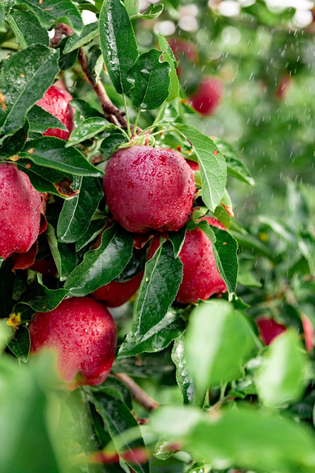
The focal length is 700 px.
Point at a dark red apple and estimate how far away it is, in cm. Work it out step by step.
Position in the image: (149, 189)
Opposite edges: (107, 164), (189, 212)
Apparent size = sqrt((189 - 107)^2 + (212 - 164)^2) = 95 px
True size ≈ 7.5 cm
Depth = focal length * true size / apparent size = 700 * 7.5 / 95 = 55.3 cm
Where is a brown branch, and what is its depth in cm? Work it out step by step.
Position in the image: (137, 392)
Opposite edges: (117, 373), (153, 408)
Apparent size = sqrt((153 - 117)^2 + (408 - 373)^2) = 50 px
True size ≈ 5.1 cm
Depth = focal length * true size / apparent size = 700 * 5.1 / 50 = 71.4 cm
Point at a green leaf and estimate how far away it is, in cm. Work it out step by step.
Position in the image: (156, 290)
Opposite edges: (138, 342), (171, 245)
Apparent size = sqrt((171 - 138)^2 + (342 - 245)^2) = 102 px
True size ≈ 8.1 cm
Depth = focal length * true size / apparent size = 700 * 8.1 / 102 = 55.6 cm
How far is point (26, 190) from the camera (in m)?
0.505
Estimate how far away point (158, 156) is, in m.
0.550
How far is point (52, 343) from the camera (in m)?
0.560
